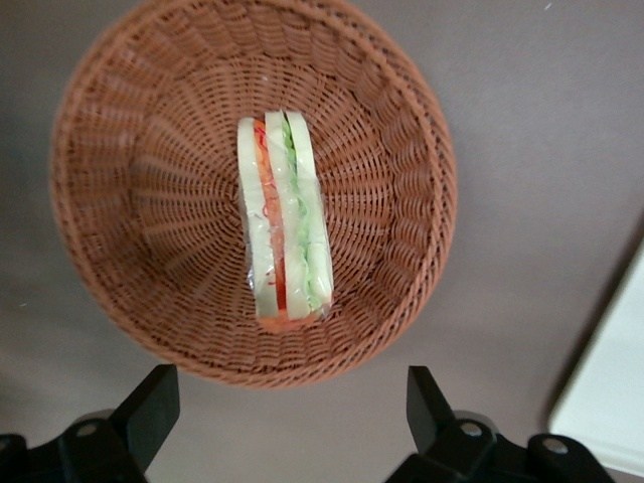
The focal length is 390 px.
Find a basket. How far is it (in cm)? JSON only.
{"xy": [122, 221], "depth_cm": 32.1}
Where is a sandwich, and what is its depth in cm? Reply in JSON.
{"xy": [282, 231], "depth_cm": 24.8}
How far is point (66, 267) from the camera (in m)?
0.354
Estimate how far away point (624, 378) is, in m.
0.345
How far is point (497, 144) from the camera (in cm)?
30.3
